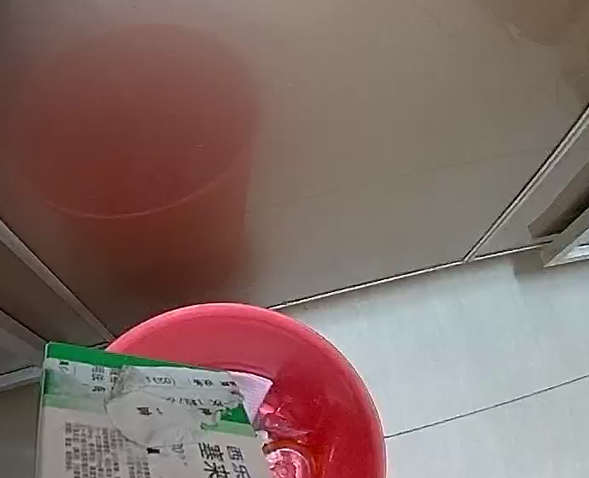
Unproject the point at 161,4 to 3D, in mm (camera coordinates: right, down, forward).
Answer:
(-42, -86, 172)

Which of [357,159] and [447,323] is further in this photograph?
[447,323]

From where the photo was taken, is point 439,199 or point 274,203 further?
point 439,199

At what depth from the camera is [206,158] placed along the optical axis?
0.895 ft

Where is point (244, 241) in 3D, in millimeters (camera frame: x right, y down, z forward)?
(-36, 2, 381)

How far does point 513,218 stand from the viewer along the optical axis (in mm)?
485

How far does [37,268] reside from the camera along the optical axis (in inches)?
12.40

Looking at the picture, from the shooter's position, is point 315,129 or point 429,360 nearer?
point 315,129

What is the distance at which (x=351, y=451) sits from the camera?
363 mm

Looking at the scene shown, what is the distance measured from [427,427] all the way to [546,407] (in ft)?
0.545

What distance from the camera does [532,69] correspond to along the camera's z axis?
269 mm

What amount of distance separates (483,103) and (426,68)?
6.1 cm

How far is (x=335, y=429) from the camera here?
1.307 feet

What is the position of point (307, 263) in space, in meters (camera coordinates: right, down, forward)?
(0.011, 0.021, 0.457)

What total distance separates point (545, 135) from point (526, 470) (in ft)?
1.294

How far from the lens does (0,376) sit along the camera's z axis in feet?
1.475

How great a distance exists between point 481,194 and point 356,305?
0.231 m

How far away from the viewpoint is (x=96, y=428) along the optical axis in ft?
0.349

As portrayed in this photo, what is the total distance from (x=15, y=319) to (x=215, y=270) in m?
0.169

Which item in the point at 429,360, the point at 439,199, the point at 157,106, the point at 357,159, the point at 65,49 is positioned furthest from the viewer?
the point at 429,360

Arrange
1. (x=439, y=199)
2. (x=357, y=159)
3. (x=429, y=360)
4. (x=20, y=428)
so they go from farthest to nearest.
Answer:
(x=429, y=360), (x=20, y=428), (x=439, y=199), (x=357, y=159)

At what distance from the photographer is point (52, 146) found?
22.0 centimetres

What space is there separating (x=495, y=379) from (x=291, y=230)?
1.146 ft
